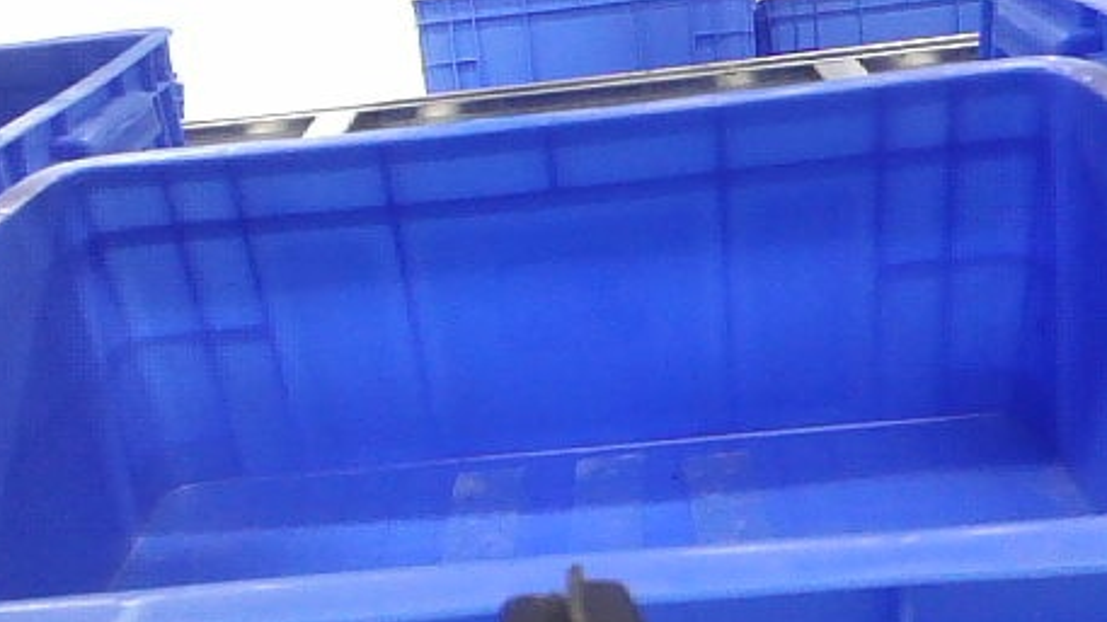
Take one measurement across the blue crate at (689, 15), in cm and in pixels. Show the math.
Real size ~ 39.8 cm
Edge pixels: (421, 47), (751, 9)
Size in the image = sqrt((751 - 421)**2 + (47 - 9)**2) = 332 px
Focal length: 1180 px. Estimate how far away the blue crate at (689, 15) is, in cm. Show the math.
Distance = focal length * real size / size in the image = 1180 * 39.8 / 332 = 141.5 cm
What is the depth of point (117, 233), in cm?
50.3
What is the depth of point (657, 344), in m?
0.518
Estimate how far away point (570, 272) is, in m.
0.505
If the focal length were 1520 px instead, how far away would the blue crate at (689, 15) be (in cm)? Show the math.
Distance = focal length * real size / size in the image = 1520 * 39.8 / 332 = 182.2 cm
